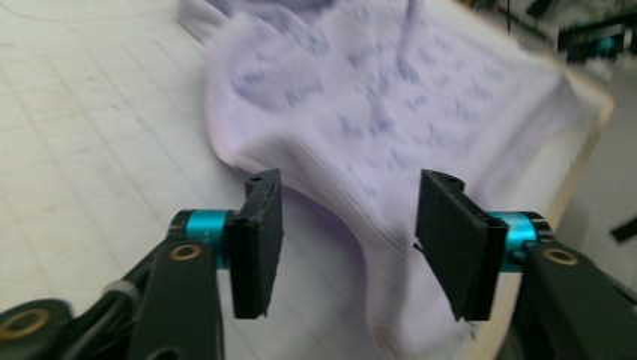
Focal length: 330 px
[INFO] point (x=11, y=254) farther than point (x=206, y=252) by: 1.6 inches
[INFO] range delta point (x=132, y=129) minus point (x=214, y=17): -2.5 inches
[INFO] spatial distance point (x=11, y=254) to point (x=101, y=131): 2.5 inches
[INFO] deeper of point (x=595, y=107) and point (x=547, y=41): point (x=547, y=41)
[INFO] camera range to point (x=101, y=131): 6.0 inches
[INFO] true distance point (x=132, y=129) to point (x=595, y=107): 17.9 inches
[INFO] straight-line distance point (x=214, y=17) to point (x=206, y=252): 8.1 inches
